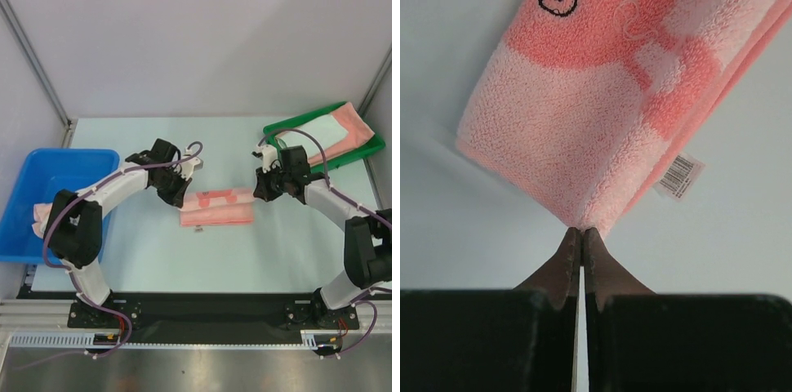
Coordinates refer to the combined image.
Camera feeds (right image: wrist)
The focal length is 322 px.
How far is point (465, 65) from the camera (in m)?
0.17
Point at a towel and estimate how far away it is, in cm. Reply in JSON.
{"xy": [592, 106], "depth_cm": 17.5}
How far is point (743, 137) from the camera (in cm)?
21.8
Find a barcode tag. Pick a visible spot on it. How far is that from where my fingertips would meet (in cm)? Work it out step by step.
Where the fingertips would meet: pixel (581, 231), depth ~ 14.9 cm
Barcode tag: pixel (680, 176), depth ~ 21.8 cm
Forward = object depth - fingertip depth = 21.8 - 14.9 = 6.9 cm
Right of the fingertips ~ 6.6 cm
Down from the fingertips ~ -2.9 cm
Total distance = sqrt(forward**2 + right**2 + down**2) = sqrt(6.9**2 + 6.6**2 + (-2.9)**2) = 10.0 cm
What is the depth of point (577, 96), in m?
0.18
